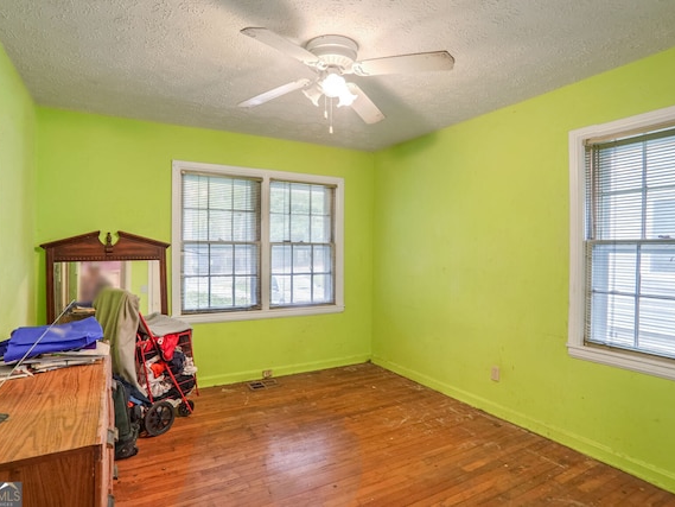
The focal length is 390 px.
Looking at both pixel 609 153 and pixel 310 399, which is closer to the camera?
pixel 609 153

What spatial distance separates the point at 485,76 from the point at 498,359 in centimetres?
220

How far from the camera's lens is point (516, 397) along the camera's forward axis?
3129mm

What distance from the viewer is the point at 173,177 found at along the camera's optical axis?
361 cm

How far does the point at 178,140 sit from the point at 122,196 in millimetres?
730

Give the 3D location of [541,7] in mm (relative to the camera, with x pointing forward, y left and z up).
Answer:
(1905, -986, 1190)

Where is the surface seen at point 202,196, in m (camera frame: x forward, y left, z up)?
(3.81, 1.35, 0.57)

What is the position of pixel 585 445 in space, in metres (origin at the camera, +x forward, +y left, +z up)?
(2.68, -1.68, -1.31)

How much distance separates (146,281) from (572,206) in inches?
138

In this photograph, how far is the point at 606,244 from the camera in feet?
8.67

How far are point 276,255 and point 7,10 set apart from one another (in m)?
2.83

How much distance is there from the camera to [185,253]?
375cm

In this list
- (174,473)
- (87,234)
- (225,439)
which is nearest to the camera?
(174,473)

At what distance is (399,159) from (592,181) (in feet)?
6.60

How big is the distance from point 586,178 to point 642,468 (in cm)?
185

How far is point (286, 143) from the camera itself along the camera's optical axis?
163 inches

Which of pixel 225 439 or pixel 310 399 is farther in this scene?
pixel 310 399

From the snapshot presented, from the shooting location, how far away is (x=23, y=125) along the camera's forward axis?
2.60 meters

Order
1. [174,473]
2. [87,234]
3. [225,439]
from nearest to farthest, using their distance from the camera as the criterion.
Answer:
[174,473]
[225,439]
[87,234]

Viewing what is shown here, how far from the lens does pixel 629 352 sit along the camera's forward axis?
8.29 feet

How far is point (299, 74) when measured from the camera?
260 centimetres

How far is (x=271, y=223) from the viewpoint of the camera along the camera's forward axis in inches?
164
